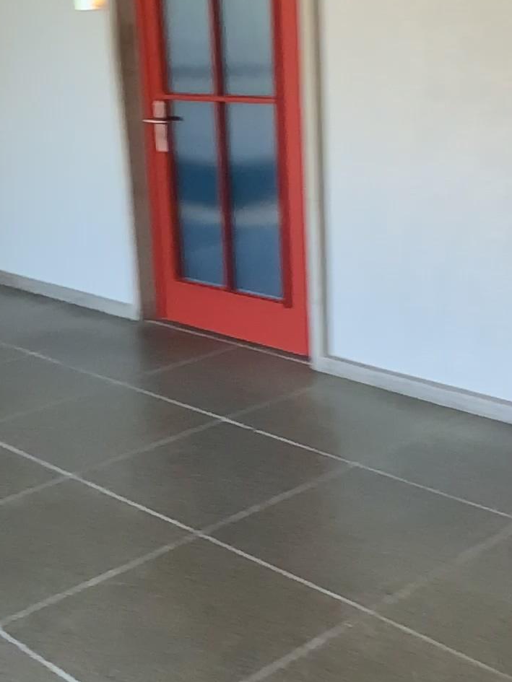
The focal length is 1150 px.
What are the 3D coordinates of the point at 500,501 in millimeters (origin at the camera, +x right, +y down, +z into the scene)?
(748, 491, 3523)

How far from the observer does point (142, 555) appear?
3.30m

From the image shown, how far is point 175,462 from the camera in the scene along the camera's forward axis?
3.95m

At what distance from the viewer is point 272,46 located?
187 inches

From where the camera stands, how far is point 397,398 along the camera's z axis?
444 centimetres

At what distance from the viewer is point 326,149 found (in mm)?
4566

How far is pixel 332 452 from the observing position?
3976 mm

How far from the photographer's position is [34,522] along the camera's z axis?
355cm

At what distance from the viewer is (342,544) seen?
10.8 ft

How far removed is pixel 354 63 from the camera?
14.3 feet
